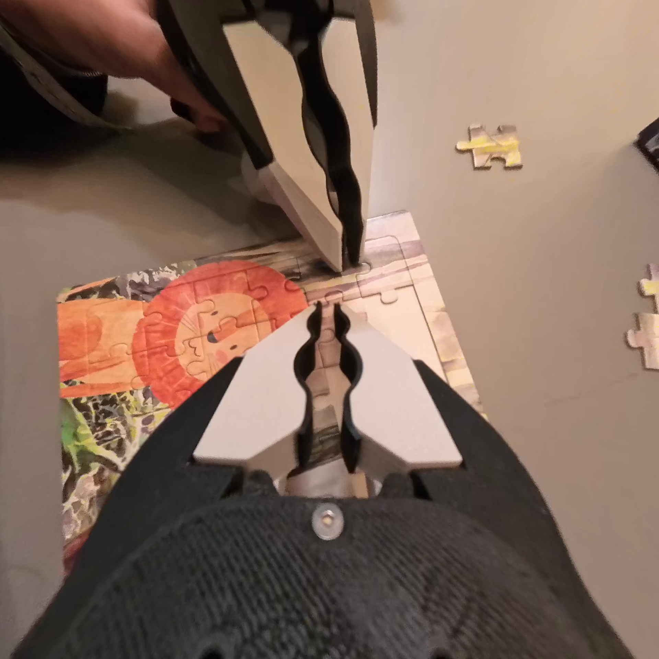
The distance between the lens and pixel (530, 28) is 8.2 inches.
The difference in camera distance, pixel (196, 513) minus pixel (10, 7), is -2.9 inches.
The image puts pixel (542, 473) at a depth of 5.4 inches.
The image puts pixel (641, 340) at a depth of 6.0 inches.
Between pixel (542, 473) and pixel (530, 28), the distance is 12.3 inches.
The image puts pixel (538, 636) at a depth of 1.5 inches.
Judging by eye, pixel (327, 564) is 1.8 inches from the camera.
